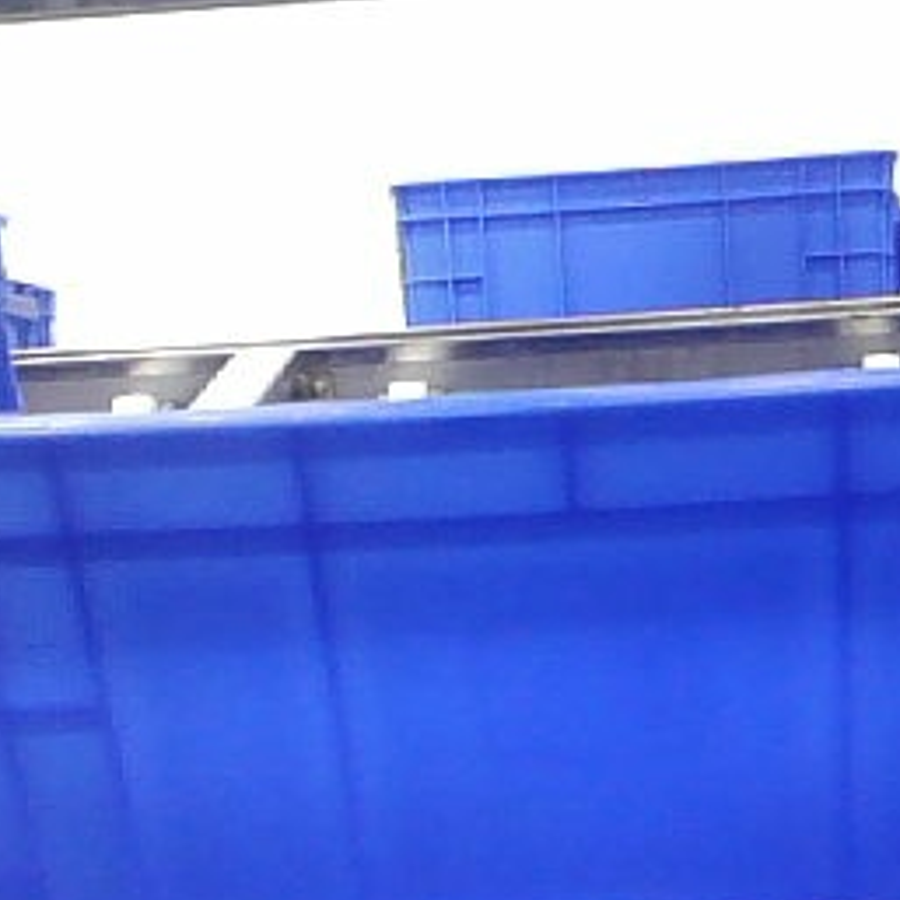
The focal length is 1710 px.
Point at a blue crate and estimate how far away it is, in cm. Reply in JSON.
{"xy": [803, 229], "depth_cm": 133.0}
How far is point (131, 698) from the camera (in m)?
0.46
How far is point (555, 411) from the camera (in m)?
0.42
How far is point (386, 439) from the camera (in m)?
0.43
